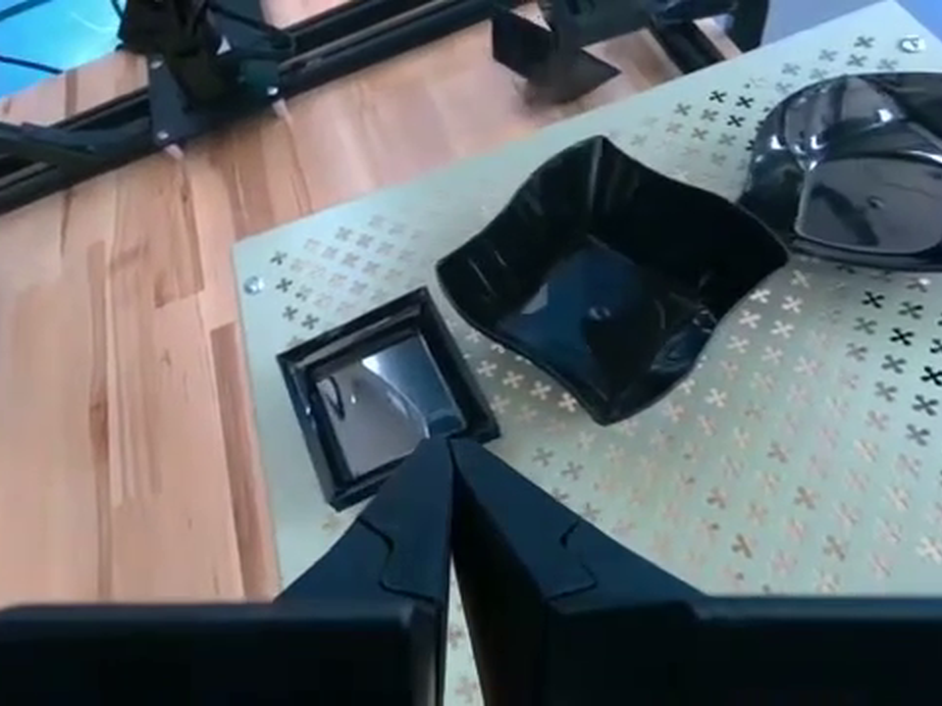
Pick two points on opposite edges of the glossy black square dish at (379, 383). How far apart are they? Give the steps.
True span ≈ 6.2 cm
Edges: (304, 434), (462, 360)
Span in the image = √((462 - 304)² + (434 - 360)²) = 174 px
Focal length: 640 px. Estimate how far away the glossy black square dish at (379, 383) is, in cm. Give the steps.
Depth = focal length · true span / span in the image = 640 · 6.2 / 174 = 22.8 cm
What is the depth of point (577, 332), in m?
0.23
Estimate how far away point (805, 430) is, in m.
0.21
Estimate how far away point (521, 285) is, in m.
0.24
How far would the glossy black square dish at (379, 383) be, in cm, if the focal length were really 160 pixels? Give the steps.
Depth = focal length · true span / span in the image = 160 · 6.2 / 174 = 5.7 cm
